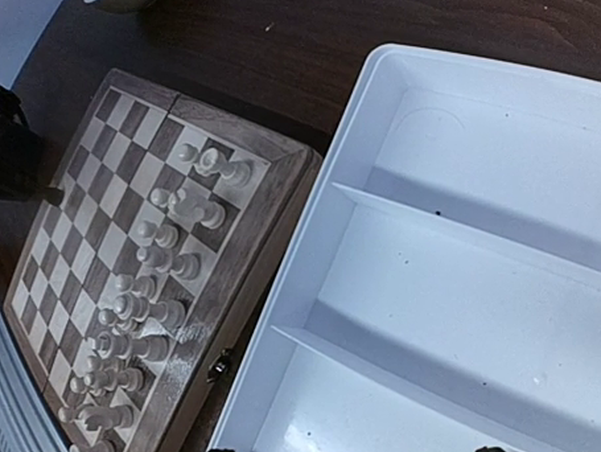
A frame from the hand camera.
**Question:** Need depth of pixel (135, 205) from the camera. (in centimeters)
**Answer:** 32.6 cm

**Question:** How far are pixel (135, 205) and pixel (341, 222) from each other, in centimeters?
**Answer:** 16.9 cm

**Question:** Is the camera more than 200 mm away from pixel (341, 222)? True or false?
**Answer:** true

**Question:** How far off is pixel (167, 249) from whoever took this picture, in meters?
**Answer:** 0.294 m

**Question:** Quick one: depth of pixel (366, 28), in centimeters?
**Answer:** 29.2 cm

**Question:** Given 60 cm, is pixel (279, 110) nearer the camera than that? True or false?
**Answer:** true

